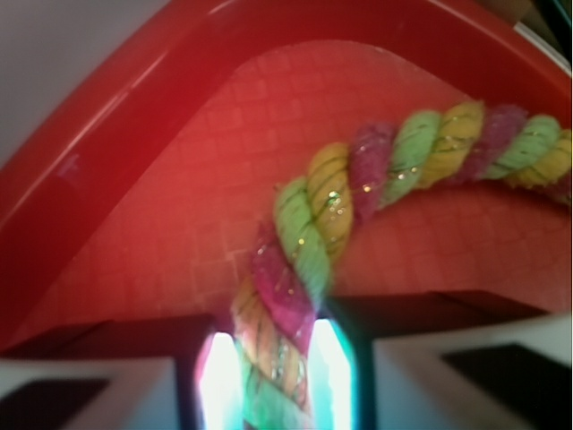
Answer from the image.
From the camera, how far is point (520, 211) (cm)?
roughly 8.6 cm
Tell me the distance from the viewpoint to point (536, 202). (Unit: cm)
roughly 8.7 cm
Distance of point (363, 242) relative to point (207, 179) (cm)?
roughly 4.7 cm
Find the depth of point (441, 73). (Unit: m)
roughly 0.091 m
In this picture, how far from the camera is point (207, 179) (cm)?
roughly 8.4 cm
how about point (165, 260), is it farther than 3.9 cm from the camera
yes
